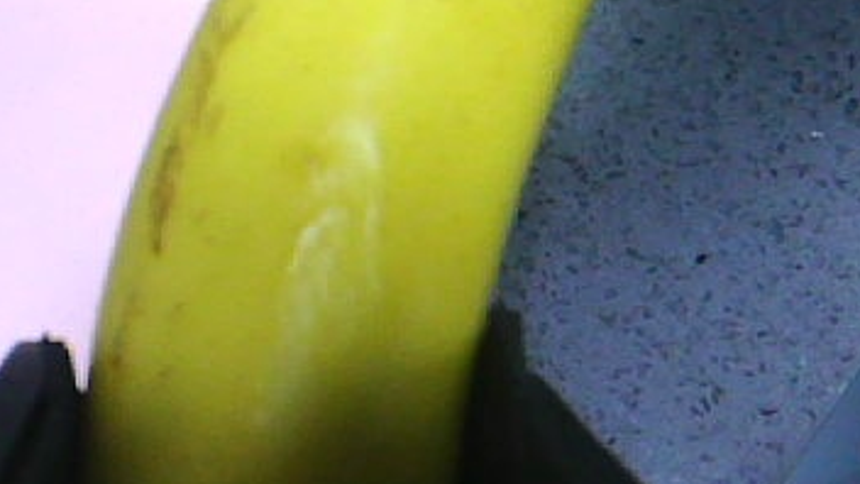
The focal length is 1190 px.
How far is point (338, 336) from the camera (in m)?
0.104
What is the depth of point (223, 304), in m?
0.105
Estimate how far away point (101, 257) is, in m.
0.280
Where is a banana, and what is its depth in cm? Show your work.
Pixel: (301, 287)
Opposite edges: (143, 169), (500, 253)
Size in the image = sqrt((500 - 143)^2 + (253 - 169)^2) = 367 px
Actual size ≈ 3.5 cm
Distance from the camera = focal length * actual size / size in the image = 1190 * 3.5 / 367 = 11.3 cm
